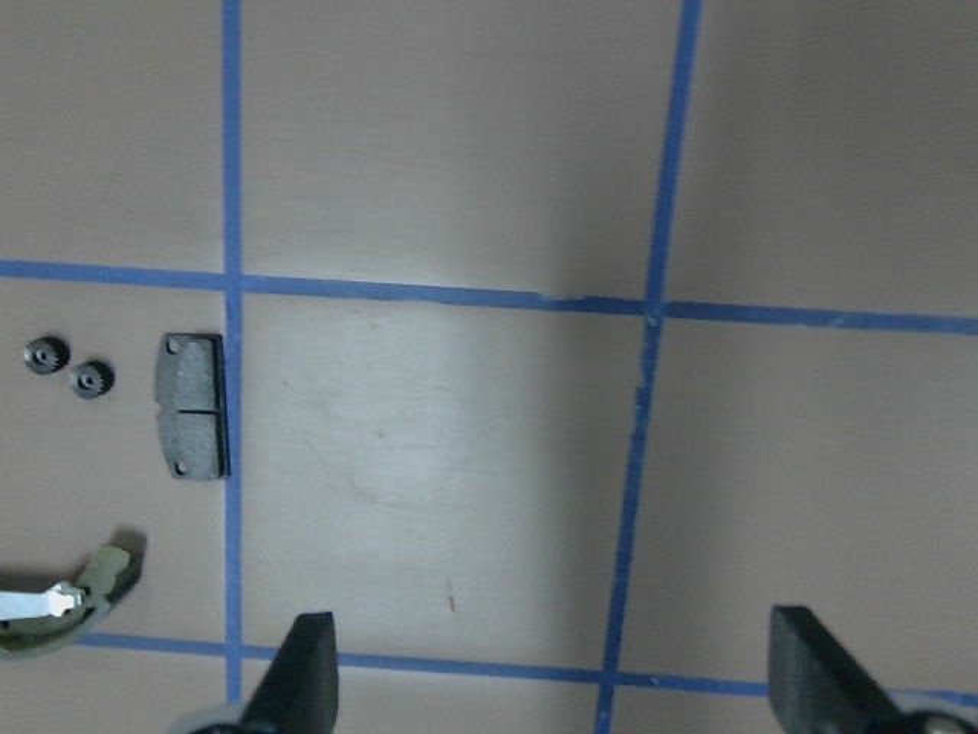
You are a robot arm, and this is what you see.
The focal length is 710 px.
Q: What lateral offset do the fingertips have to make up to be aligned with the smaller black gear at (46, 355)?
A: left: 27.2 cm
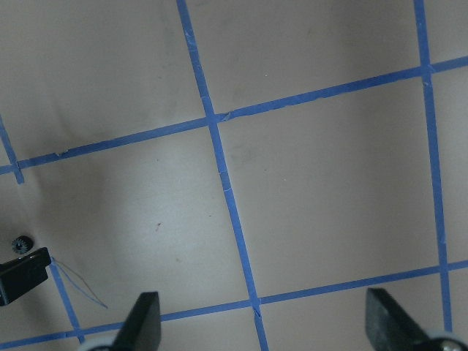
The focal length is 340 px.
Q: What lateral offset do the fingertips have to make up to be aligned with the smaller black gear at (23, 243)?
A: left: 27.9 cm
